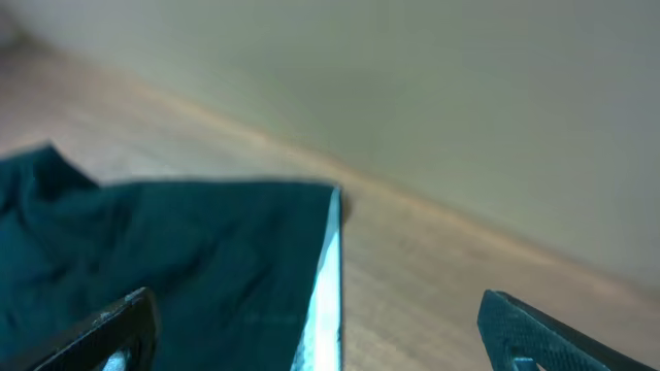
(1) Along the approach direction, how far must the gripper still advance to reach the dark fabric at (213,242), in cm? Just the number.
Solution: 20.6
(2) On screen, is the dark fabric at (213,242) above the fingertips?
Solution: yes
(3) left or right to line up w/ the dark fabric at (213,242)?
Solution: left
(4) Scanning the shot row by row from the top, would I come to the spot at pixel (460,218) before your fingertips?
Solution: yes
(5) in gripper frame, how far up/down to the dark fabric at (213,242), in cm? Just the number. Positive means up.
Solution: -12.0
